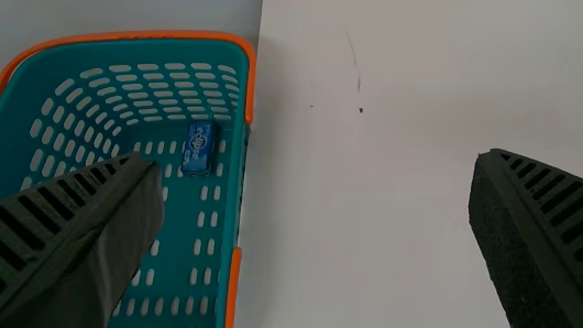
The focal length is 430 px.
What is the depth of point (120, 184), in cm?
9.9
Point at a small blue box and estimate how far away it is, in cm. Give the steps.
Location: (202, 134)
Edges: (194, 174), (204, 121)
Span in the image = √((204 − 194)² + (174 − 121)²) = 54 px
Real span ≈ 8.0 cm
Distance = focal length × real span / span in the image = 430 × 8.0 / 54 = 63.7 cm
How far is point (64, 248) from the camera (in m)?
0.078
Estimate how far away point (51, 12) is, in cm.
63.2
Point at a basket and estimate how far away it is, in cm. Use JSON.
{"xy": [105, 96], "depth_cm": 56.7}
